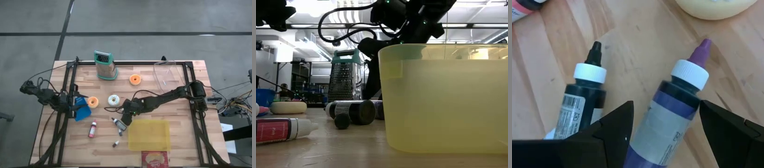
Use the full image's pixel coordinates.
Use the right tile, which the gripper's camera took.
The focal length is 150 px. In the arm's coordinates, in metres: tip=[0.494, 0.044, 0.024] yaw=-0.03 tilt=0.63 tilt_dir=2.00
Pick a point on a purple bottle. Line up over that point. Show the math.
Purple bottle: at (670, 116)
Where the gripper would land: (670, 109)
Gap right in the picture ~ 0.001 m
Gap up in the picture ~ -0.005 m
Picture right, in the arm's axes = (cos(yaw), sin(yaw)) = (cos(-0.03), sin(-0.03)) = (1.000, -0.030)
Picture up, in the arm's axes = (-sin(yaw), cos(yaw)) = (0.030, 1.000)
Move = gap right * picture right + gap up * picture up = 0.001 * (1.000, -0.030) + (-0.005) * (0.030, 1.000) = (0.001, -0.005) m
Goal = tip + move = (0.494, 0.044) + (0.001, -0.005) = (0.495, 0.039) m
Length of the move = sqrt(0.001**2 + (-0.005)**2) = 0.005 m
Lined up before moving (within 0.02 m)? 0.005 < 0.02, so yes
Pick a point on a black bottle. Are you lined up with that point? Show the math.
Black bottle: at (582, 102)
Where the gripper would land: (670, 109)
Gap right in the picture ~ -0.071 m
Gap up in the picture ~ 0.005 m
Picture right, in the arm's axes = (cos(yaw), sin(yaw)) = (cos(-0.03), sin(-0.03)) = (1.000, -0.030)
Picture up, in the arm's axes = (-sin(yaw), cos(yaw)) = (0.030, 1.000)
Move = gap right * picture right + gap up * picture up = -0.071 * (1.000, -0.030) + 0.005 * (0.030, 1.000) = (-0.071, 0.007) m
Goal = tip + move = (0.494, 0.044) + (-0.071, 0.007) = (0.423, 0.051) m
Length of the move = sqrt((-0.071)**2 + 0.007**2) = 0.071 m
Lined up (within 0.02 m)? 0.071 >= 0.02, so no
